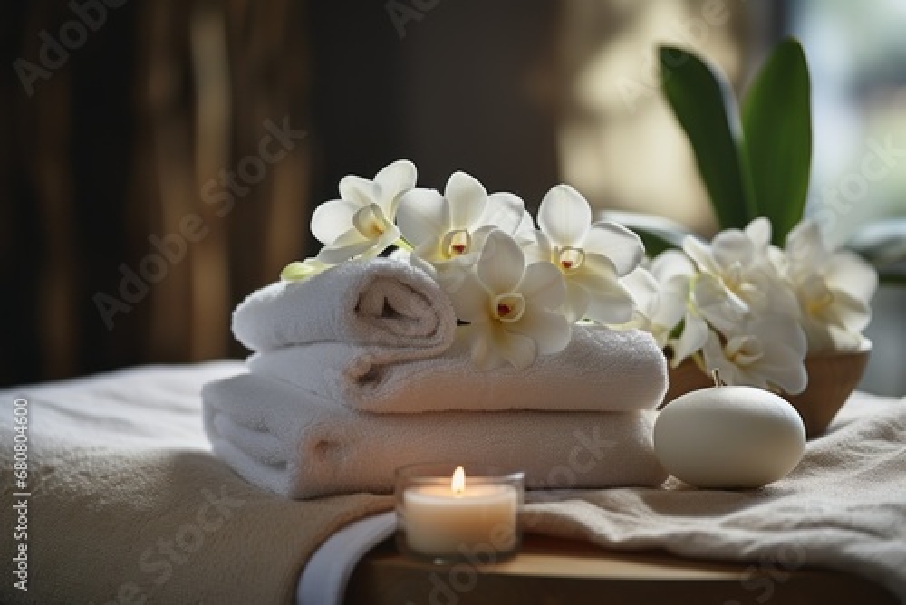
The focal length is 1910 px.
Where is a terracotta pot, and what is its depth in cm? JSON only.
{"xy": [805, 403], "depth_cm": 116.5}
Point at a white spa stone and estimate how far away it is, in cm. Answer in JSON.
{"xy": [729, 437], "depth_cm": 98.9}
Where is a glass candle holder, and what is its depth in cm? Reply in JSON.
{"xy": [459, 511], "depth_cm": 90.1}
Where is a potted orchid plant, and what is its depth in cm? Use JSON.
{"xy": [754, 247], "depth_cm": 114.0}
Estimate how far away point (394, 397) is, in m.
0.980
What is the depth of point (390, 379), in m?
0.982
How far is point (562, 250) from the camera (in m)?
1.028
